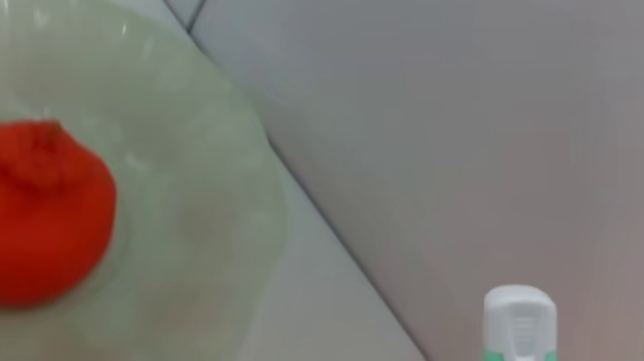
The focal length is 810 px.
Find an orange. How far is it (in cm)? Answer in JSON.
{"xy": [14, 212], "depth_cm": 33.6}
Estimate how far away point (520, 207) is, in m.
0.392
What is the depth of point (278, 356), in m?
0.410
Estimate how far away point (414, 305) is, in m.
0.452
